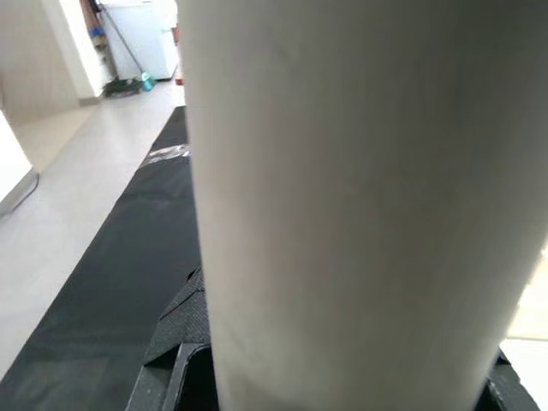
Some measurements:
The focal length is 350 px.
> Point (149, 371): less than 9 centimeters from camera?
Yes
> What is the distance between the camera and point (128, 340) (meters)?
0.272 meters
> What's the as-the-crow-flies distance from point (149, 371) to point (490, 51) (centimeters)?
7.0 centimeters
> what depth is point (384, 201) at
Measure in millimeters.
41 millimeters
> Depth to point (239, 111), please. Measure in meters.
0.041 meters
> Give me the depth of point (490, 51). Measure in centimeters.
3.4 centimeters
